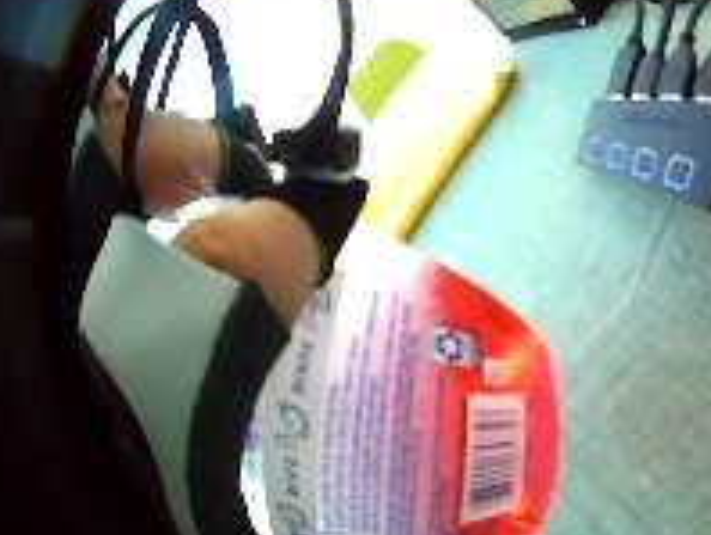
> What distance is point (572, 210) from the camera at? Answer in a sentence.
From where the picture was taken, point (572, 210) is about 12.8 centimetres away.
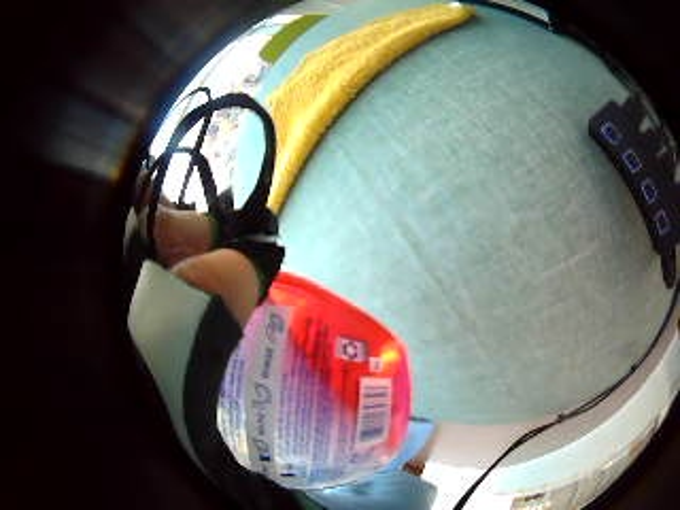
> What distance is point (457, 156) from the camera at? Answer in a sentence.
From where the picture was taken, point (457, 156) is about 9.1 centimetres away.
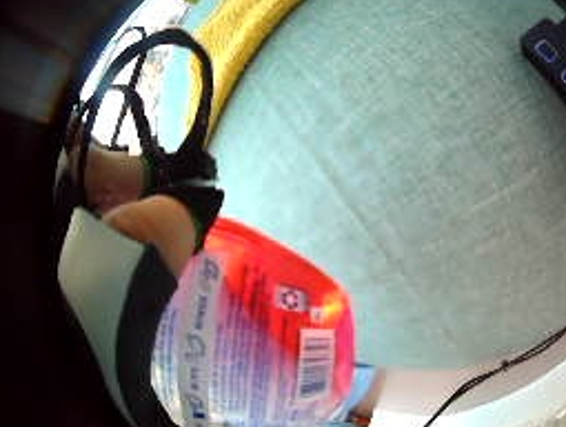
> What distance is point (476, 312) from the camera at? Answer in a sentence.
From where the picture was taken, point (476, 312) is about 6.4 centimetres away.
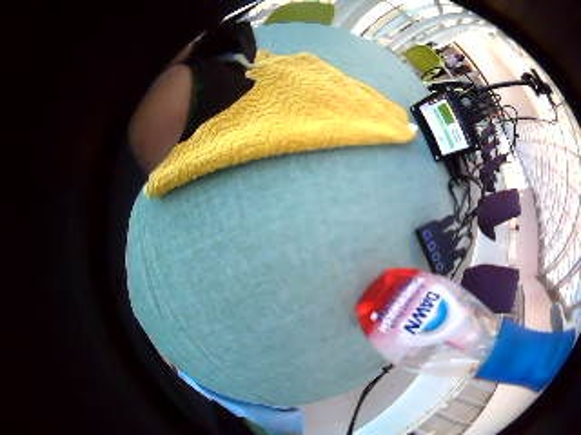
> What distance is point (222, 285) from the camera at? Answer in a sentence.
From where the picture was taken, point (222, 285) is about 10.1 centimetres away.
